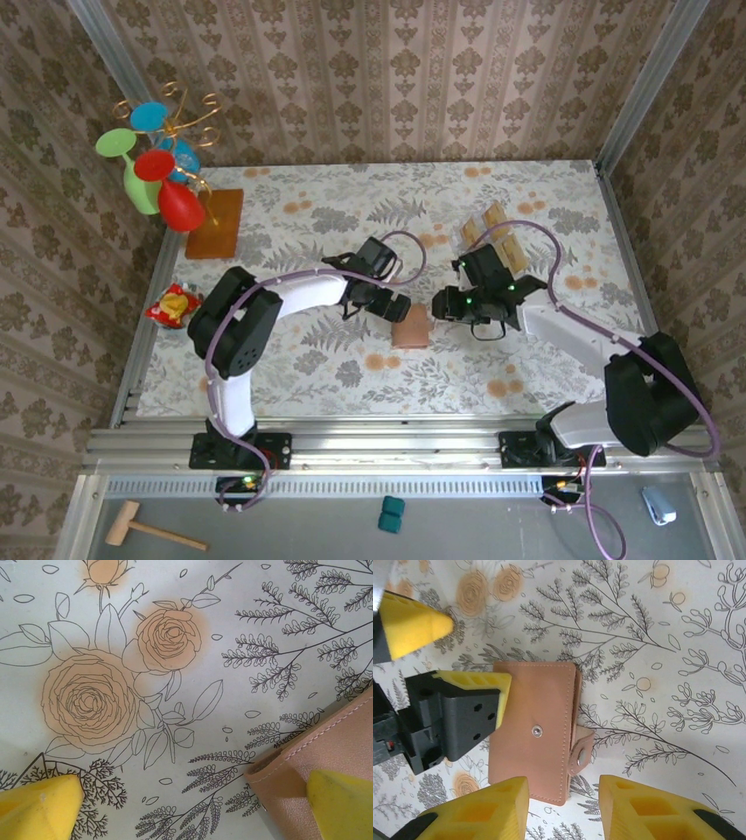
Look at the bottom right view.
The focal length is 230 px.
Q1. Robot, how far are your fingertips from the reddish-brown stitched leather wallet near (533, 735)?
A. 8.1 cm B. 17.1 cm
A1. A. 8.1 cm

